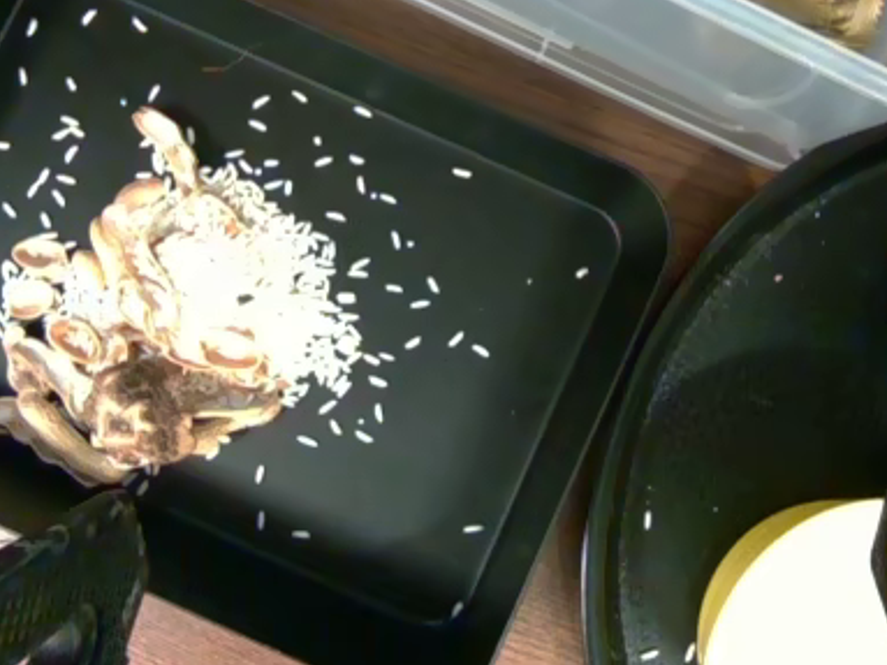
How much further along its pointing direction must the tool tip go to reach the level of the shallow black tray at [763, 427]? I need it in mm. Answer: 158 mm along the approach axis.
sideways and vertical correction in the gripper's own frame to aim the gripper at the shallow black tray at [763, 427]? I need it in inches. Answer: You'd move 3.7 in right and 4.3 in down.
